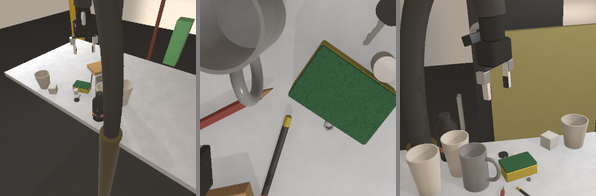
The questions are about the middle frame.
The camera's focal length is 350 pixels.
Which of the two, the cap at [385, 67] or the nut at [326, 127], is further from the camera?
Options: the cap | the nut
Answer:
the nut
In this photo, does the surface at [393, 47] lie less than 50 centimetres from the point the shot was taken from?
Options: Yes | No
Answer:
Yes
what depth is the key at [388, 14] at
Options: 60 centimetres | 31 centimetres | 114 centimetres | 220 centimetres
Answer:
31 centimetres
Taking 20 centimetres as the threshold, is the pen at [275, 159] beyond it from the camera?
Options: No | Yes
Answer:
Yes
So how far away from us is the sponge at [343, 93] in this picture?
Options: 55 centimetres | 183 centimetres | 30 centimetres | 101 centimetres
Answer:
30 centimetres
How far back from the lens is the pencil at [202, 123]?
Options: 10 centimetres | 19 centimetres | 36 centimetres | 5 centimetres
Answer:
36 centimetres
